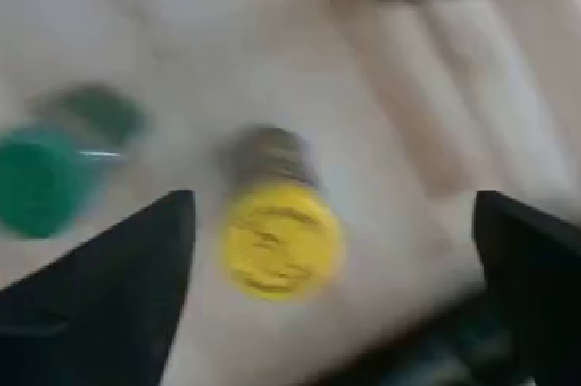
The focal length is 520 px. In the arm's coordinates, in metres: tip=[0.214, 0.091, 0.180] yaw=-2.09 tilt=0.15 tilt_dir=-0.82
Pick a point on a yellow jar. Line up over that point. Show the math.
Yellow jar: pixel (280, 236)
Where the gripper would land: (292, 84)
Gap right in the image ≈ -0.010 m
Gap up in the image ≈ -0.045 m
Image right, in the arm's axes = (cos(yaw), sin(yaw)) = (cos(-2.09), sin(-2.09)) = (-0.496, -0.868)
Image up, in the arm's axes = (-sin(yaw), cos(yaw)) = (0.868, -0.496)
Move = gap right × image right + gap up × image up = -0.010 × (-0.496, -0.868) + (-0.045) × (0.868, -0.496) = (-0.034, 0.031) m
Target = tip + move = (0.214, 0.091) + (-0.034, 0.031) = (0.180, 0.122) m
Length of the move = √((-0.034)² + 0.031²) = 0.046 m
Lined up before moving (within 0.02 m)? 0.046 ≥ 0.02, so no
